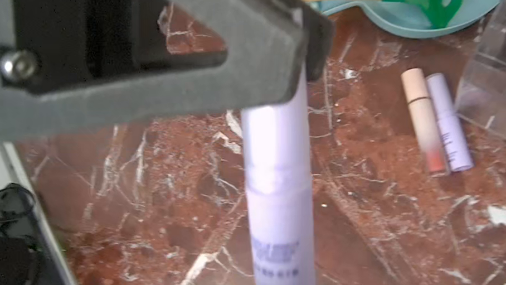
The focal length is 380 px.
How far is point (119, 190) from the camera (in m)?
0.421
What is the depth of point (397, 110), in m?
0.353
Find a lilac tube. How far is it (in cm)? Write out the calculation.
Pixel: (278, 191)
Edge pixels: (248, 210), (312, 206)
Apparent size = √((312 - 248)² + (210 - 206)²) = 64 px
Actual size ≈ 1.6 cm
Depth = focal length × actual size / apparent size = 380 × 1.6 / 64 = 9.5 cm
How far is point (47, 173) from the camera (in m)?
0.464
